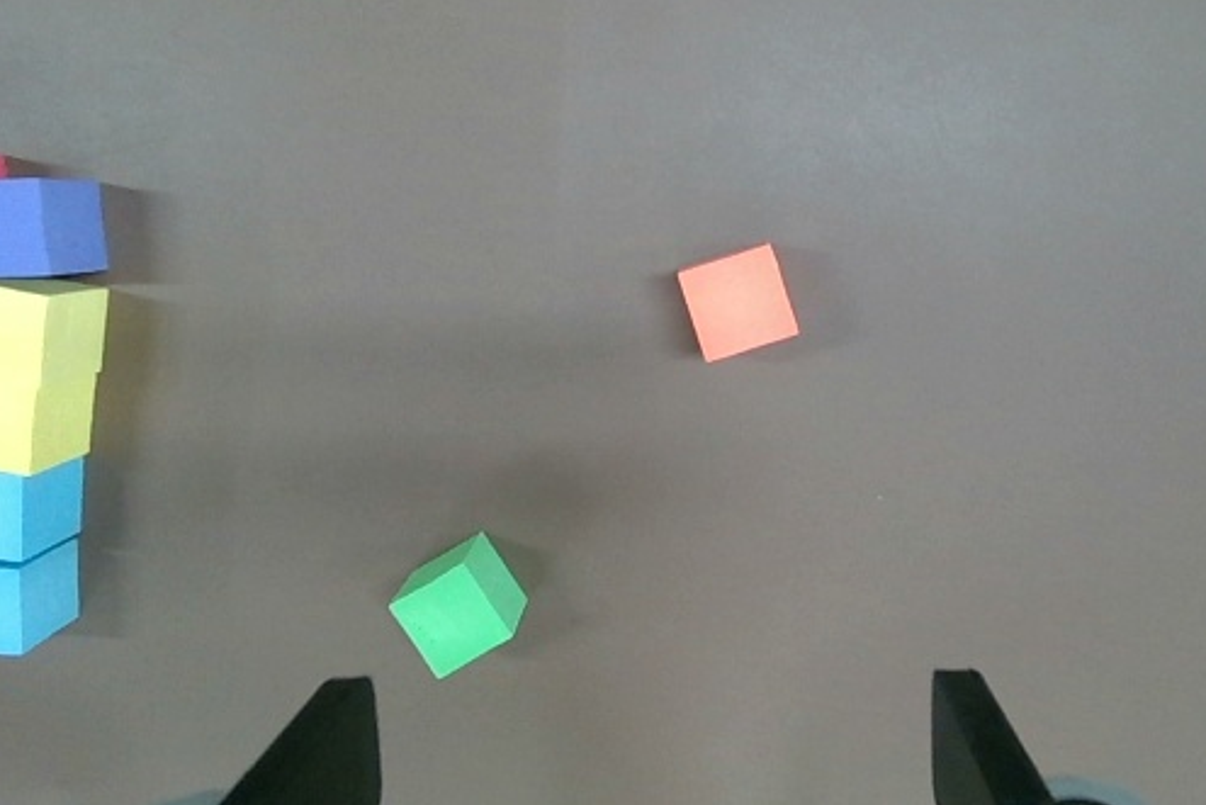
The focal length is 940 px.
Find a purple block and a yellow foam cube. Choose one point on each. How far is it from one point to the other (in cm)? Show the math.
Purple block: pixel (23, 227), depth ≈ 57.8 cm
Yellow foam cube: pixel (35, 331), depth ≈ 58.6 cm
Offset across the image ≈ 6.5 cm
Depth offset = 58.6 - 57.8 = 0.8 cm
Total distance = sqrt(offset across the image^2 + depth offset^2) = sqrt(6.5^2 + 0.8^2) = 6.5 cm
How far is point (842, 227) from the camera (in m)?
0.646
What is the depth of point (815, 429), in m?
0.667
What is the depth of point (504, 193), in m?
0.638
